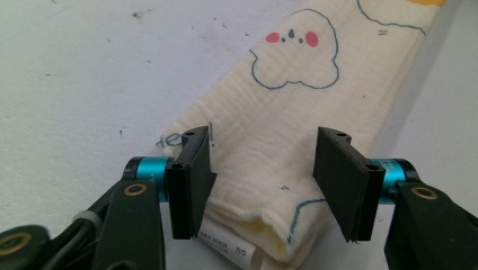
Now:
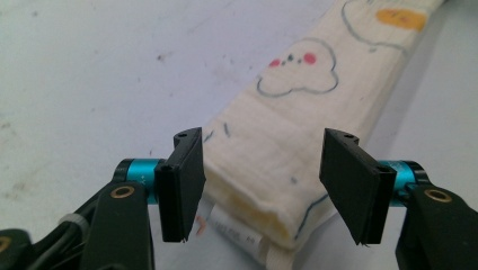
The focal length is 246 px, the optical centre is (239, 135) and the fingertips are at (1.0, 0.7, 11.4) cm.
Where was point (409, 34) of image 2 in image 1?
[427, 12]
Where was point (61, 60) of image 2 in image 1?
[5, 7]
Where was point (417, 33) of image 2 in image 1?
[437, 10]
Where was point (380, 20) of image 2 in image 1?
out of view
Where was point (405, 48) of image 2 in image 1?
[422, 30]
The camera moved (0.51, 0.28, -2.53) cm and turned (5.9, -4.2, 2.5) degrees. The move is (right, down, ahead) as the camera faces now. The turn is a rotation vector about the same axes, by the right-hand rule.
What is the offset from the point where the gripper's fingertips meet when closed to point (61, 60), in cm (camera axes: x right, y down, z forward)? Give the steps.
Match in image 1: (5, 7)
Lens distortion: small
Without the rotation = (5, 7) rotated by (-5.9, 4.2, -2.5) degrees = (42, 53)
Shift in x = 42 - 61 = -19 px
Pixels from centre = 42 - 239 = -197 px
Depth = (focal length × move right - pixels from centre × move ahead) / shift = (246 × 0.51 - (-197) × (-2.53)) / (-19) = (125.46 - 498.41) / (-19) = -372.95 / (-19) = 19.6 cm
Right of the camera ≈ -14.4 cm
Down from the camera ≈ -6.1 cm
Offset = (right, down, depth) - fingertips = (-14.4, -6.1, 19.6) - (1.0, 0.7, 11.4) = (-15.4, -6.8, 8.2) cm
Would the fingertips close on that exact spot? no
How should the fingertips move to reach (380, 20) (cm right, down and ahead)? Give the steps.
Match in image 1: out of view, so can't triangulate
Estimated depth ≈ 18.3 cm
Right of the camera ≈ 10.7 cm
Down from the camera ≈ -8.6 cm
Offset = (right, down, depth) - fingertips = (10.7, -8.6, 18.3) - (1.0, 0.7, 11.4) = (9.7, -9.3, 6.9) cm
Would the fingertips close on that exact spot? no
